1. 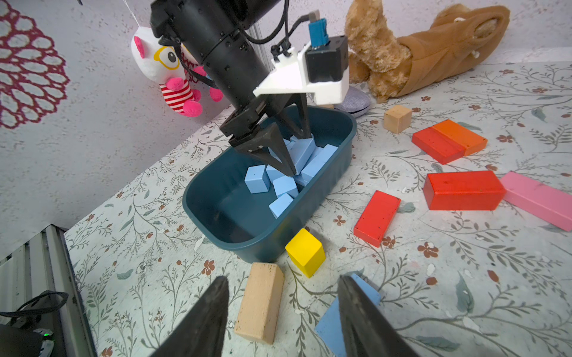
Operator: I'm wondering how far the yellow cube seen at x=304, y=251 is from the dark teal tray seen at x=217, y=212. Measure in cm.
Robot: 16.4 cm
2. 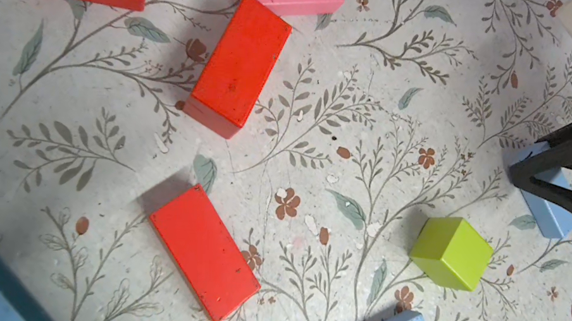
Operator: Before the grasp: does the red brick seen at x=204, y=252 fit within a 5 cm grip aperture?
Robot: yes
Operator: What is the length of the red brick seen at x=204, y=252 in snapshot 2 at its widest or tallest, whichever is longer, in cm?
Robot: 5.8 cm
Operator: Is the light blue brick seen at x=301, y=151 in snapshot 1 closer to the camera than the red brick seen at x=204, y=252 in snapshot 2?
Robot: no
